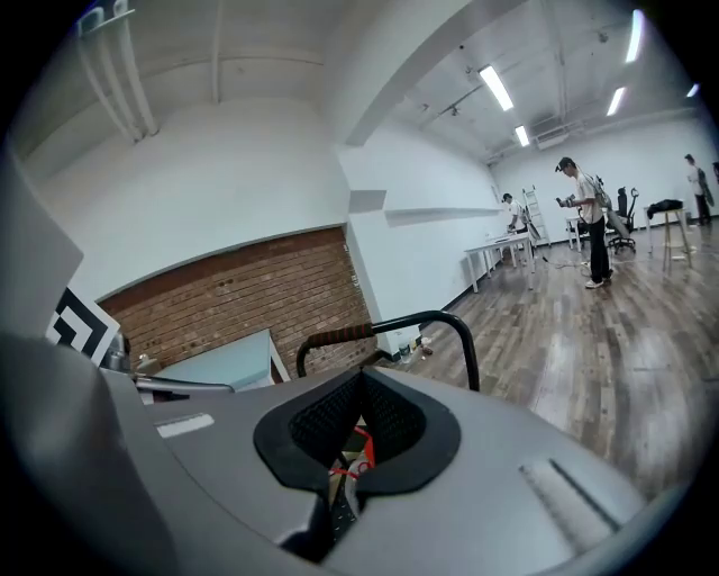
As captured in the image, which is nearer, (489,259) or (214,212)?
(214,212)

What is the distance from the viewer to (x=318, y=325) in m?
1.392

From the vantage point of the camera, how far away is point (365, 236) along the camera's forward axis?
4.829 ft

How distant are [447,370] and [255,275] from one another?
65.80 inches

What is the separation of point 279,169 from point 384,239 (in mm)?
1121

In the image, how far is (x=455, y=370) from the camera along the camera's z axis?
1126 mm

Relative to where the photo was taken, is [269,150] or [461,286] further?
[461,286]

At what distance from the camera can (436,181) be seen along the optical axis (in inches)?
92.31

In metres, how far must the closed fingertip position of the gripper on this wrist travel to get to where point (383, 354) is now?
1.681

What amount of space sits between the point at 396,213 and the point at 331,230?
84.6 centimetres

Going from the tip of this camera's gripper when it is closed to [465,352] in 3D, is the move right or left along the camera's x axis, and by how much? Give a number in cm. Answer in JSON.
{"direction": "right", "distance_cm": 25.5}

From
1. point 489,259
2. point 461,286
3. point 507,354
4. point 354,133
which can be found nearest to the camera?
point 507,354

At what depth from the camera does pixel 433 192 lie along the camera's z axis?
224.2 cm

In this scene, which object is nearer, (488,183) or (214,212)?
(214,212)

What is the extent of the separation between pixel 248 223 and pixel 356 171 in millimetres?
972

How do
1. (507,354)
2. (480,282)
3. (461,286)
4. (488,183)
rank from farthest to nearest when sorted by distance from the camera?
(488,183) → (480,282) → (461,286) → (507,354)

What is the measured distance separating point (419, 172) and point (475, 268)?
80.06 inches

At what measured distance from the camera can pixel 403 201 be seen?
74.91 inches

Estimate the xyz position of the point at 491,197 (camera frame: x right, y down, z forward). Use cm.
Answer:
(362.1, -245.0, 376.8)

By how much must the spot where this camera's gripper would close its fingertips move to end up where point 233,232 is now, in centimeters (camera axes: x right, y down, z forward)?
(-90.9, -42.0, 88.5)

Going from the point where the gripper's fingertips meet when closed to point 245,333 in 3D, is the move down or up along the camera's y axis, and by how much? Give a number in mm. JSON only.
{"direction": "down", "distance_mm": 318}

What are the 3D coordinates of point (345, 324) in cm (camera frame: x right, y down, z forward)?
(-16.1, 36.9, 151.9)

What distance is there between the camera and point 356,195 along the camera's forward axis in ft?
4.324

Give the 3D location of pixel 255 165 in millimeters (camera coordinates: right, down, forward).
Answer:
(-865, -955, 1060)

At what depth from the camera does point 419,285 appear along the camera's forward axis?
2034 mm

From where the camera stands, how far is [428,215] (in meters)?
2.264

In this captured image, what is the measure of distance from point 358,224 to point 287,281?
78.8 centimetres
